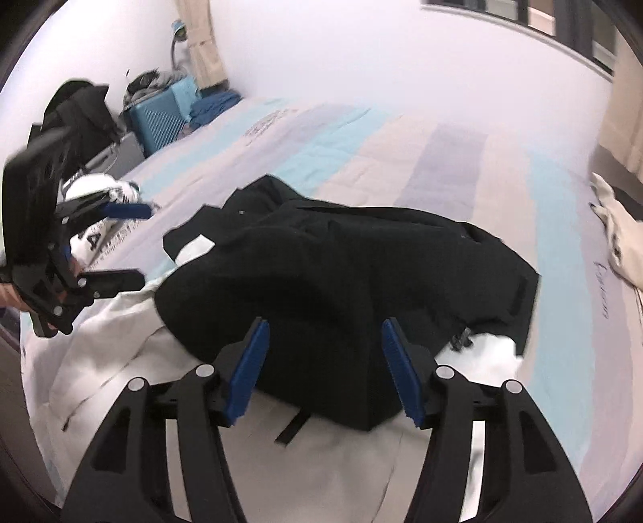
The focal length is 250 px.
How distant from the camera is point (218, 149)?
67.0 centimetres

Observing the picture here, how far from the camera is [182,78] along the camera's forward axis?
31.58 inches

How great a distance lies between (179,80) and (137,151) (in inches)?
15.89

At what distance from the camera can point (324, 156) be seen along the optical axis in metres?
0.559

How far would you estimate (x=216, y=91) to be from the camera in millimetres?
937

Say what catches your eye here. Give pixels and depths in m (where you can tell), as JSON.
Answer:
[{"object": "blue suitcase", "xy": [161, 121], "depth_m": 0.793}, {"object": "white printed garment", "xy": [97, 229]}]

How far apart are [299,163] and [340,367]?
1.581 ft

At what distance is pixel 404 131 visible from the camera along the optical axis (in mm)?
601

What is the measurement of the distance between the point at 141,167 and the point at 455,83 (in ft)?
3.802

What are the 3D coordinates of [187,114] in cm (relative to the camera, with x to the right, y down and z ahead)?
(-65.5, -69.8, 88.7)

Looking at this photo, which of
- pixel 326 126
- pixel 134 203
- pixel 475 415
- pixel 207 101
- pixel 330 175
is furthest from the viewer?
pixel 207 101

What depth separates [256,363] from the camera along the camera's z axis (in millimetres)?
96

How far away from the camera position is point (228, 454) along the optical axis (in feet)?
0.545

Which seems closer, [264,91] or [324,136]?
[324,136]

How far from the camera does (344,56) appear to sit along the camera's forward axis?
65.1 centimetres

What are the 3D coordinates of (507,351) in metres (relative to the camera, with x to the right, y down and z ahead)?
(0.193, 0.094, 0.198)

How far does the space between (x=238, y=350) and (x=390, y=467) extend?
186 mm

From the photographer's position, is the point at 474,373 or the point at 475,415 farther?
the point at 474,373
